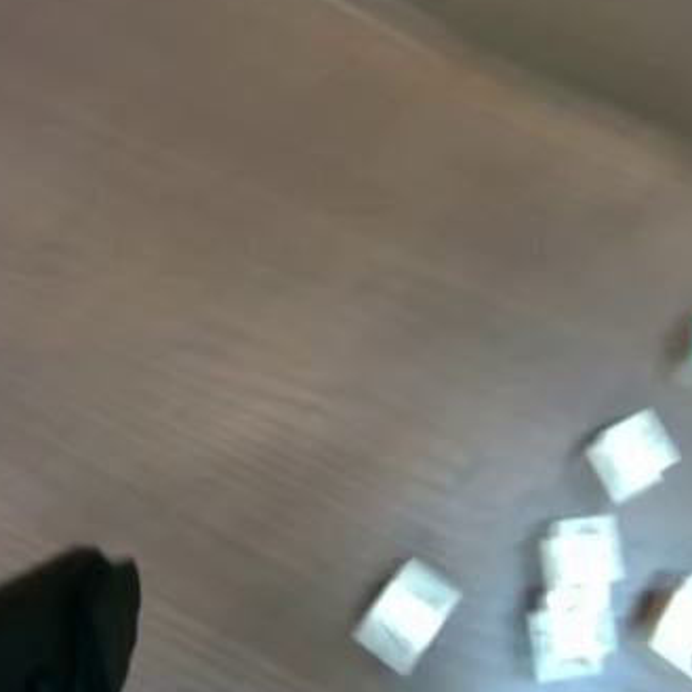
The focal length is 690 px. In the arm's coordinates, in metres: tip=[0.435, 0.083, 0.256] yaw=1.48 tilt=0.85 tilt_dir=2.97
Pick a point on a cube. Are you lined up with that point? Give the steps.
Cube: pixel (415, 602)
Spot straight below the gripper: (393, 620)
Gap right in the picture ~ 0.009 m
Gap up in the picture ~ 0.008 m
Picture right, in the arm's axes = (cos(yaw), sin(yaw)) = (cos(1.48), sin(1.48)) = (0.091, 0.996)
Picture up, in the arm's axes = (-sin(yaw), cos(yaw)) = (-0.996, 0.091)
Move = gap right * picture right + gap up * picture up = 0.009 * (0.091, 0.996) + 0.008 * (-0.996, 0.091) = (-0.007, 0.010) m
New position = tip + move = (0.435, 0.083) + (-0.007, 0.010) = (0.428, 0.093) m
Length of the move = sqrt((-0.007)**2 + 0.010**2) = 0.012 m
Lined up (within 0.02 m)? 0.012 < 0.02, so yes
